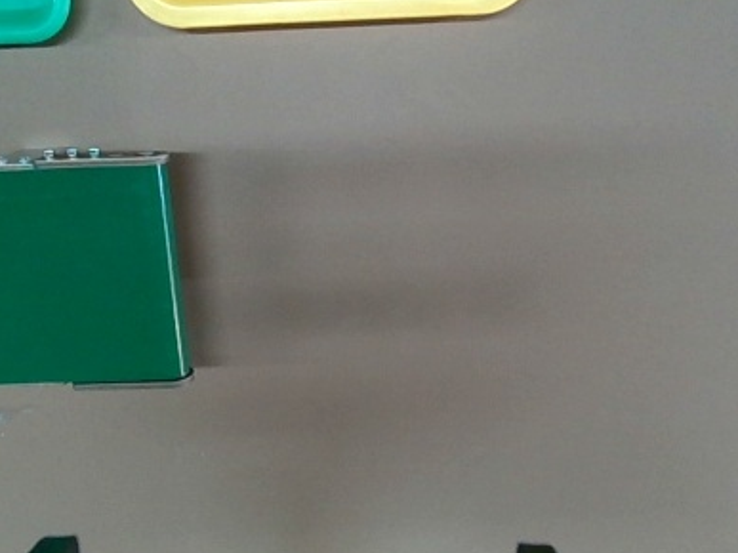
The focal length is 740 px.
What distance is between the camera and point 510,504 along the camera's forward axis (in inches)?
24.78

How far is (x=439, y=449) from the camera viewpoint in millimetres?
610

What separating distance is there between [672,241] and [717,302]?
65 mm

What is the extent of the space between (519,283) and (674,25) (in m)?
0.206

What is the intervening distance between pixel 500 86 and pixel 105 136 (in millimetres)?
280

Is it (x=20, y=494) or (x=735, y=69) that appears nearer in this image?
(x=735, y=69)

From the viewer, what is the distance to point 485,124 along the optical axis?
52.3 centimetres

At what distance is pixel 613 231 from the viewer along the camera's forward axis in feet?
1.806

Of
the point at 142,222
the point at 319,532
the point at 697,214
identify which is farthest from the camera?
the point at 319,532

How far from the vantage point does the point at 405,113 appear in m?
0.519

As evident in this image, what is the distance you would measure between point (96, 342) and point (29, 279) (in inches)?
2.36

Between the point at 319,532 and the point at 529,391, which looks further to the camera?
the point at 319,532

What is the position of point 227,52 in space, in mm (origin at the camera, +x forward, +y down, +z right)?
(503, -153, -96)

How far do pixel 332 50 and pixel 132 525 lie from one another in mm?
431

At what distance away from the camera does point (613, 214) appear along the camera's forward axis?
54.7cm

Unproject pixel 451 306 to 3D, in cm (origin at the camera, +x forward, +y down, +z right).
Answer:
(56.8, 2.3, 6.3)

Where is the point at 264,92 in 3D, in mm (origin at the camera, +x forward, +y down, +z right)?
(513, -127, -73)

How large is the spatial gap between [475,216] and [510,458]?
211 mm

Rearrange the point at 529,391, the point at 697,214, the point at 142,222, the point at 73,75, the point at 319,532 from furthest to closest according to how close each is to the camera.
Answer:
the point at 319,532
the point at 529,391
the point at 697,214
the point at 73,75
the point at 142,222

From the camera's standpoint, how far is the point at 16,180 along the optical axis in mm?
461

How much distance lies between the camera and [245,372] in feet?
1.915

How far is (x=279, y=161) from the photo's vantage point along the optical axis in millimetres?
529

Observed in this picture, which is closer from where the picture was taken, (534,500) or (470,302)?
(470,302)
